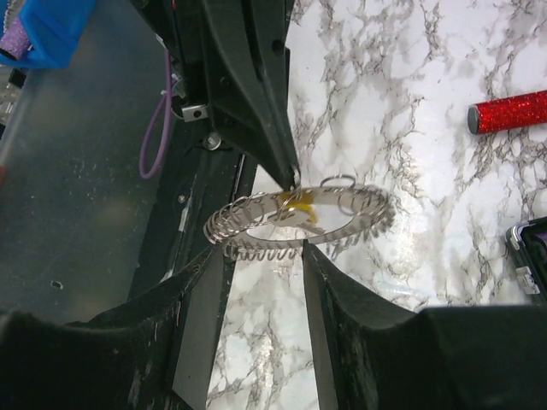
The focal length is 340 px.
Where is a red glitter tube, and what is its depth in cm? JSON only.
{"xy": [525, 110], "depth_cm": 39.5}
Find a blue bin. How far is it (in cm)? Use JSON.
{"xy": [54, 23], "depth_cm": 60.8}
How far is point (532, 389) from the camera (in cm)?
2.9
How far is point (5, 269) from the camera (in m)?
0.558
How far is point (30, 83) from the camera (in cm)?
67.5
